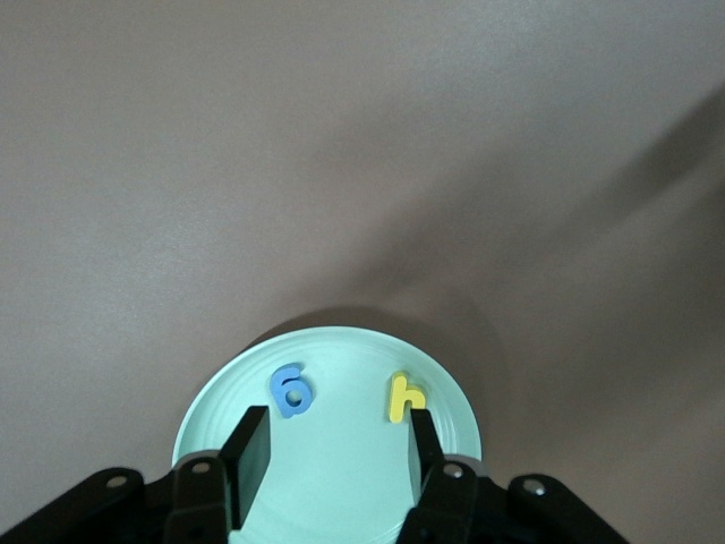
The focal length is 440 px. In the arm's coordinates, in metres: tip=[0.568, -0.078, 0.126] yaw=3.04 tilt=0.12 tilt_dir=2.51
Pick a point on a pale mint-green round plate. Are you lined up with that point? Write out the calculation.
Pale mint-green round plate: pixel (340, 499)
Where the gripper would land: (330, 344)
Offset right in the image ≈ 0.003 m
Offset up in the image ≈ -0.117 m
Image right, in the arm's axes = (cos(yaw), sin(yaw)) = (cos(3.04), sin(3.04)) = (-0.995, 0.101)
Image up, in the arm's axes = (-sin(yaw), cos(yaw)) = (-0.101, -0.995)
Move = offset right × image right + offset up × image up = 0.003 × (-0.995, 0.101) + (-0.117) × (-0.101, -0.995) = (0.009, 0.117) m
Goal = tip + move = (0.568, -0.078) + (0.009, 0.117) = (0.577, 0.039) m
Distance to move = √(0.009² + 0.117²) = 0.117 m
Lined up (within 0.02 m)? 0.117 ≥ 0.02, so no
